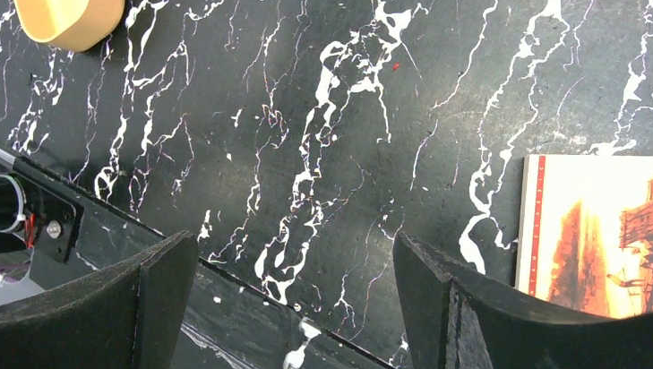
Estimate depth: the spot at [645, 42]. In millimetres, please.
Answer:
239 mm.
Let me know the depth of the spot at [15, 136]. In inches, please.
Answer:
17.4 in.
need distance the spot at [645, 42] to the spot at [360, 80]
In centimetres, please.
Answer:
17.6 cm.
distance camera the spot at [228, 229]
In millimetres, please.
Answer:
341 mm.
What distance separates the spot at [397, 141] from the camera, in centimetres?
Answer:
29.0 cm.
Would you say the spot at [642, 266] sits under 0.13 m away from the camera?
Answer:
No.
